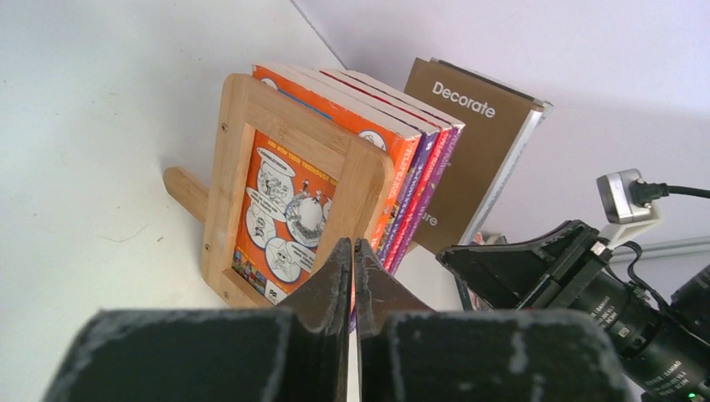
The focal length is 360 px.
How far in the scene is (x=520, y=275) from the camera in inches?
11.68

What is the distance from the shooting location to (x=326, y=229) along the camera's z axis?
0.776 ft

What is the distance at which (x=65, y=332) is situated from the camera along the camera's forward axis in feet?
0.869

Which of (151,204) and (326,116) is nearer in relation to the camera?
(326,116)

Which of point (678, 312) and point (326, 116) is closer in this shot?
point (326, 116)

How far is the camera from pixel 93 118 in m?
0.314

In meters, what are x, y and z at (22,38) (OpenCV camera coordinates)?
(-0.270, -0.133, 0.289)

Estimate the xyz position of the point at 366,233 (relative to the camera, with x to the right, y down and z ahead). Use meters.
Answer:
(0.006, 0.019, 0.222)

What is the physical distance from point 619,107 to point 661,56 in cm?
9.5

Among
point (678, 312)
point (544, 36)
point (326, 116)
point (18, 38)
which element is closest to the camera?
point (326, 116)

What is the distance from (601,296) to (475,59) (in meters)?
0.461

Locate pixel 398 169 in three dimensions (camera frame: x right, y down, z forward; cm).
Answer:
(2.5, -2.0, 22.0)

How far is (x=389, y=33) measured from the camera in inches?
23.68

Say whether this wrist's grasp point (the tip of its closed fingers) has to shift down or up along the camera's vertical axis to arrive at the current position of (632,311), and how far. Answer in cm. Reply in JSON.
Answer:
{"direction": "down", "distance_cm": 6.2}

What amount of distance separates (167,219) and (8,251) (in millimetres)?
113

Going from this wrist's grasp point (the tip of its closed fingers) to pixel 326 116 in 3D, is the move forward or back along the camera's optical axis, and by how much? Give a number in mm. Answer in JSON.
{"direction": "forward", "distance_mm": 78}

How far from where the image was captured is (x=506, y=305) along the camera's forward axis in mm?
302

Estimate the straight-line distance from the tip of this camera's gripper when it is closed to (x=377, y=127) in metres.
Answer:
0.088

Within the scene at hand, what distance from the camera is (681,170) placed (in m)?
0.688

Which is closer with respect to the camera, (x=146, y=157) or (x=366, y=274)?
(x=366, y=274)

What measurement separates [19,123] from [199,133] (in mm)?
147

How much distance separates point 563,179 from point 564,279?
1.885ft

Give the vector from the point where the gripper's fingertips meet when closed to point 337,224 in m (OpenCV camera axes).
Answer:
(-0.010, -0.004, 0.080)

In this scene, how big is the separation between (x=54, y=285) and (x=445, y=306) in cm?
60.9

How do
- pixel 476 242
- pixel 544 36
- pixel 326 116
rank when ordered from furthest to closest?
pixel 476 242 → pixel 544 36 → pixel 326 116

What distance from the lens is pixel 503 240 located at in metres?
0.946

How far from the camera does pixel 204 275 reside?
341mm
